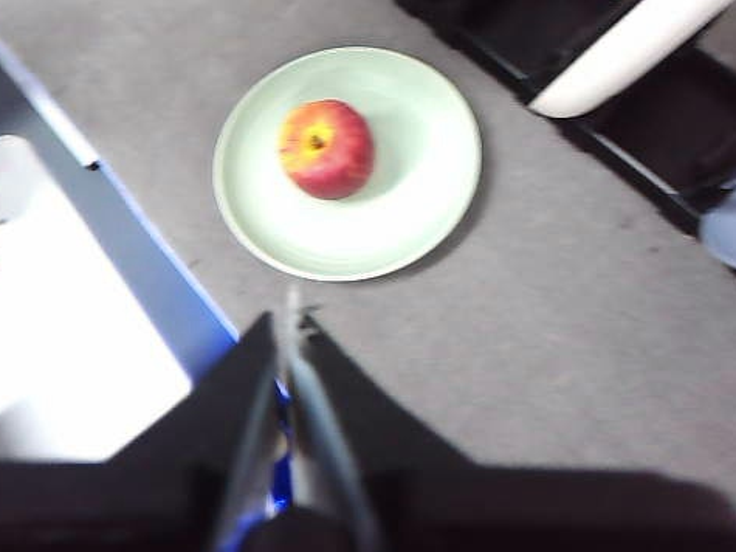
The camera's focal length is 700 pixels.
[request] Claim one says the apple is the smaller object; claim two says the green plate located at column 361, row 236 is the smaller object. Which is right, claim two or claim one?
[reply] Claim one
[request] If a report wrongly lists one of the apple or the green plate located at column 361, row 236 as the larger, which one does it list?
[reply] The apple
